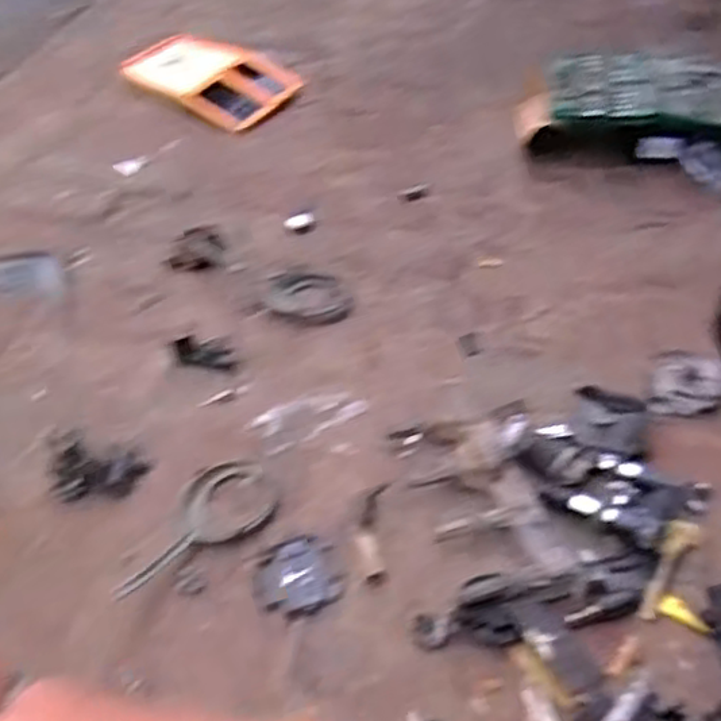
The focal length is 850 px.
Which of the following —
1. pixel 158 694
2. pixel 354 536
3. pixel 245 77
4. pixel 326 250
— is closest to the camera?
pixel 158 694

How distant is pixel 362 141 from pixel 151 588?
92.4 cm

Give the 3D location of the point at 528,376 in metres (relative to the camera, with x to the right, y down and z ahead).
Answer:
(0.230, 0.021, 1.167)

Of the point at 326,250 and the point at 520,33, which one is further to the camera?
the point at 520,33

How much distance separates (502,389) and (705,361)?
27.5 centimetres

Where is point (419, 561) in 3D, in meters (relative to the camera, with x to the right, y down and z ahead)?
(0.067, 0.229, 0.972)

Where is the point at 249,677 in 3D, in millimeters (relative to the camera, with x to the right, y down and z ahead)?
(-116, 330, 886)

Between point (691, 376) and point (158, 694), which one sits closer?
point (158, 694)

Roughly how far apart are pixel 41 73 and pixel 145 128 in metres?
0.329

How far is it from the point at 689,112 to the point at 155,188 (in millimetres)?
894

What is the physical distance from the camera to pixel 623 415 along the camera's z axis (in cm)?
104.9

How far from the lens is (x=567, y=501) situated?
40.09 inches

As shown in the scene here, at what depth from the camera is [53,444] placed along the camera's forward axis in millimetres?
1074

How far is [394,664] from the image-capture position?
0.907 metres

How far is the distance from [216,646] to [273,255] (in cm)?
62.0

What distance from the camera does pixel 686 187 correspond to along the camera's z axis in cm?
141.0

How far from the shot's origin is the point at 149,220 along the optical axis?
54.65 inches

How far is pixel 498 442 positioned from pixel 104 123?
39.49 inches

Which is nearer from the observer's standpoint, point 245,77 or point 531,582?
point 531,582

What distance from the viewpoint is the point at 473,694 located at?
2.899ft

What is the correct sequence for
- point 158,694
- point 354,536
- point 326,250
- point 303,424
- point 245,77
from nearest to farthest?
point 158,694
point 354,536
point 303,424
point 326,250
point 245,77

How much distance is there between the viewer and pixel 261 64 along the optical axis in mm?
1654

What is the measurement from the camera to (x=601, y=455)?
1042 millimetres
